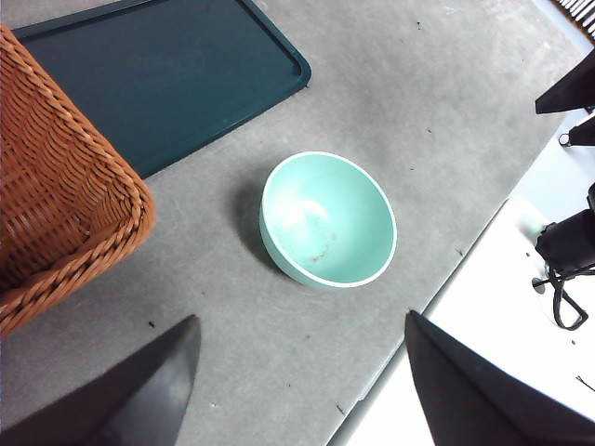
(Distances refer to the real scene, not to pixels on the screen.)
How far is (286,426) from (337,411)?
0.043 metres

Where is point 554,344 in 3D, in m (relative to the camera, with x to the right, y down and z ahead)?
(0.268, 0.130, 0.455)

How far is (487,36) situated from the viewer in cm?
68.6

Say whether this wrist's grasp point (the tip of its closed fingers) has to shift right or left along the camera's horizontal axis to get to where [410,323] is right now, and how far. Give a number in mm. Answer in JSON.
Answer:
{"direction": "right", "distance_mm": 28}

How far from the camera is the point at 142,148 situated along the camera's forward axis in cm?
35.4

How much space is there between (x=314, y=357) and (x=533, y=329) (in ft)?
0.848

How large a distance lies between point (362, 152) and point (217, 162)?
0.543ft

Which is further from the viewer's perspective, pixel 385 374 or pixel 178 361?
pixel 385 374

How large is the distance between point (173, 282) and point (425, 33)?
0.511 meters

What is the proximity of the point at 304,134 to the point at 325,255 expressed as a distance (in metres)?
0.135

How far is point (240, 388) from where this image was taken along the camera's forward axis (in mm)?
310

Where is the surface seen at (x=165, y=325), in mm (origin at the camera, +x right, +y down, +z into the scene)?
(-101, 74, 308)

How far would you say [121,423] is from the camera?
3.13 inches

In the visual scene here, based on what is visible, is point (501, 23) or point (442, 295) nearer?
point (442, 295)

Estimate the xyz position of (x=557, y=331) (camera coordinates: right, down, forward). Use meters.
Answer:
(0.277, 0.118, 0.466)

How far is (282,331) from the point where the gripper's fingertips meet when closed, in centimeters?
22.7

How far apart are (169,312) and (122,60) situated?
0.232 meters

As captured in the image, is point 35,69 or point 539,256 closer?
point 35,69

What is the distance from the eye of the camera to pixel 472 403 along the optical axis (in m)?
0.082

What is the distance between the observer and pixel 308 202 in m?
0.406

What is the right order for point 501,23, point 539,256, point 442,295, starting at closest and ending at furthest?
point 442,295 → point 539,256 → point 501,23

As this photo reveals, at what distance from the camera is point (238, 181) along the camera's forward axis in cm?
38.3

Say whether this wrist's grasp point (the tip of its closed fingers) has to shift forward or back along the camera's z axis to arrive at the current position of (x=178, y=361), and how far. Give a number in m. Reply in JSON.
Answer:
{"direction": "back", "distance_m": 0.020}

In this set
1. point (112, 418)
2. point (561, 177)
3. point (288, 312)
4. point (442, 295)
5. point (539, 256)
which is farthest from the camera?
point (561, 177)

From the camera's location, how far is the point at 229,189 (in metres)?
0.376

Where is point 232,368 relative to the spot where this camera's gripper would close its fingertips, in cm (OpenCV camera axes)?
(-5.4, 7.8, 19.1)

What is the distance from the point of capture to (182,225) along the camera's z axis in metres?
0.344
